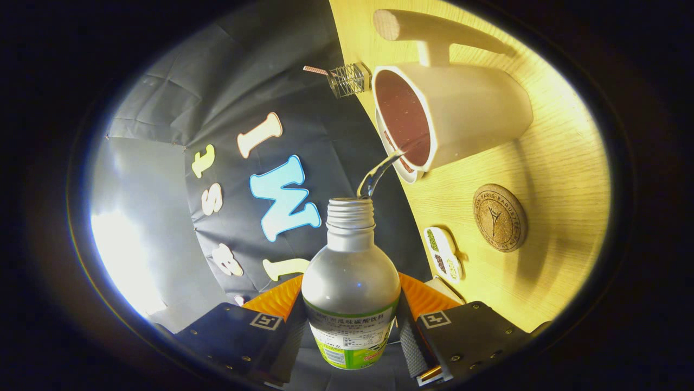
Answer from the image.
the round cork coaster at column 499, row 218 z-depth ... 16.7 centimeters
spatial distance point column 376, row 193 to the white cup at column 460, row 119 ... 58.2 centimeters
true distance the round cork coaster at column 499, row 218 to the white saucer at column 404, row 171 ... 28.5 centimeters
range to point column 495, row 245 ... 18.8 centimeters
